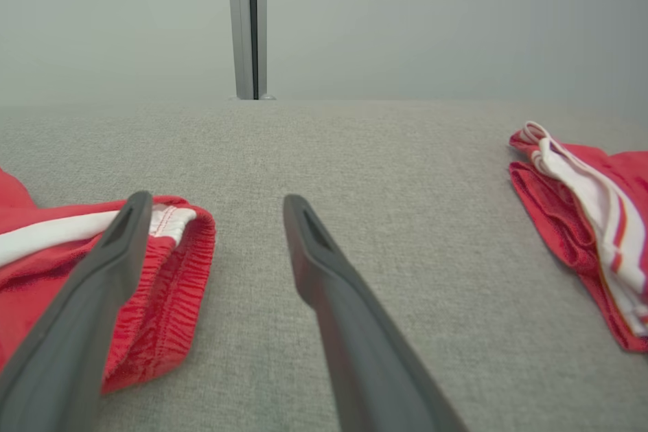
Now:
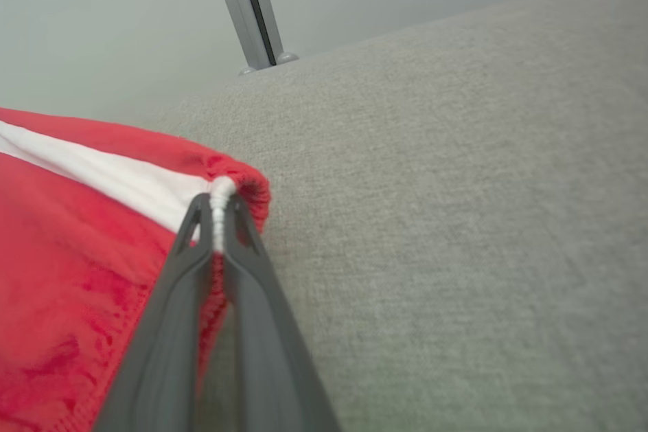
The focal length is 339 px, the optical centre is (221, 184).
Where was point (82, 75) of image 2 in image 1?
[93, 62]
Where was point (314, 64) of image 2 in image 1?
[291, 105]
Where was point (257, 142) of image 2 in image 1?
[248, 140]
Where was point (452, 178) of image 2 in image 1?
[350, 177]
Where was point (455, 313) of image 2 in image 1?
[334, 226]
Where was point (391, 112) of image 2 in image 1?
[329, 142]
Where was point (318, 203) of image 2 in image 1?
[279, 176]
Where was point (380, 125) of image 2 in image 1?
[322, 146]
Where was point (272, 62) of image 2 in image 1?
[256, 97]
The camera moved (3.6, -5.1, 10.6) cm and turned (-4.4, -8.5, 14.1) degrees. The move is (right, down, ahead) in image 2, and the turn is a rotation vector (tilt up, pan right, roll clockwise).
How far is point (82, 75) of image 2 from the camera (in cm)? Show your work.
Same point in image 1: (93, 62)
Lens distortion: small
Without the rotation = (93, 62) rotated by (4.4, 8.5, -14.1) degrees = (117, 67)
Shift in x = 117 - 82 = 35 px
Pixels from centre = 117 - 221 = -104 px
Depth = (focal length · move right - pixels from centre · move ahead) / shift = (339 · 3.6 - (-104) · 10.6) / 35 = (1220.4 - (-1102.4)) / 35 = 2322.8 / 35 = 66.4 cm
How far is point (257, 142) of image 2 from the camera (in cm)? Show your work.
Same point in image 1: (248, 140)
Lens distortion: small
Without the rotation = (248, 140) rotated by (4.4, 8.5, -14.1) degrees = (284, 100)
Shift in y = 100 - 142 = -42 px
Pixels from centre = 100 - 184 = -84 px
Depth = (focal length · move down - pixels from centre · move ahead) / shift = (339 · (-5.1) - (-84) · 10.6) / (-42) = (-1728.9 - (-890.4)) / (-42) = -838.5 / (-42) = 20.0 cm
